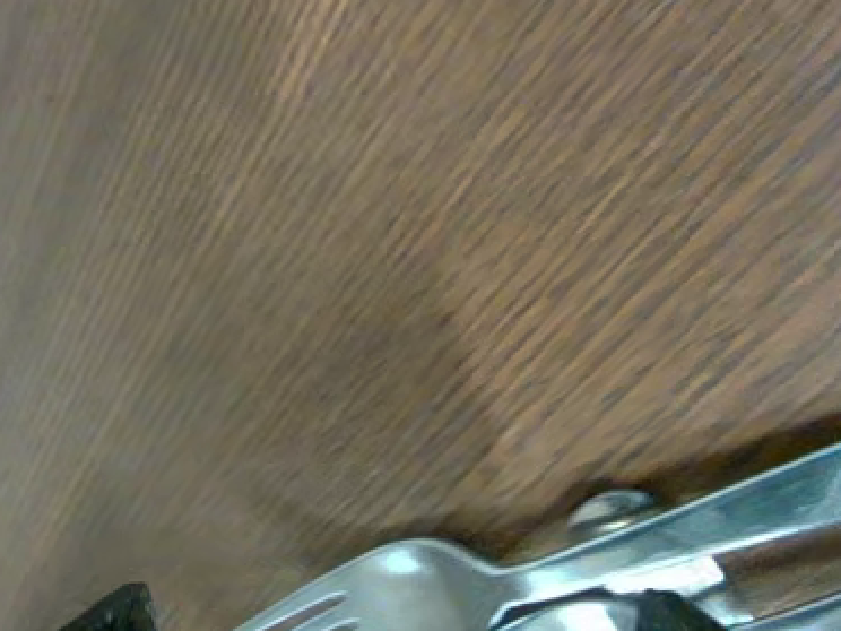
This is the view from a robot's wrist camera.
Does the extended centerline of the gripper come within 20 mm of the fork @ [412, 602]? (yes/no) Answer: No
How far does the arm still need to advance before the fingertips are even with the fork @ [412, 602]? Answer: 49 mm
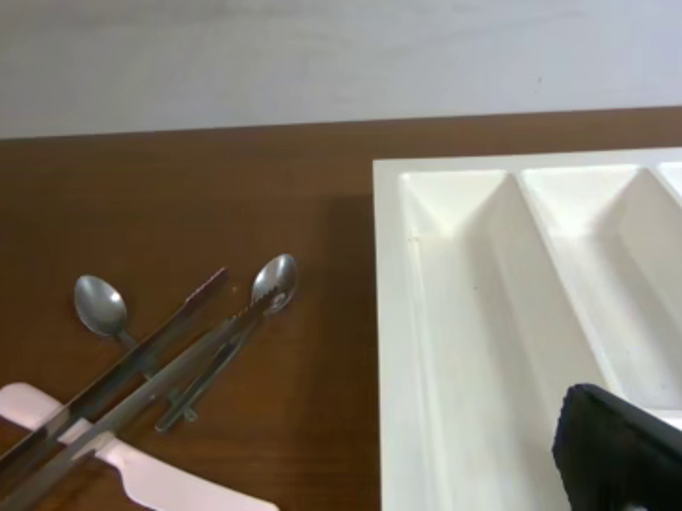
How far does the arm still need to advance before the fingertips are even with the pale pink plastic knife? Answer: 119 mm
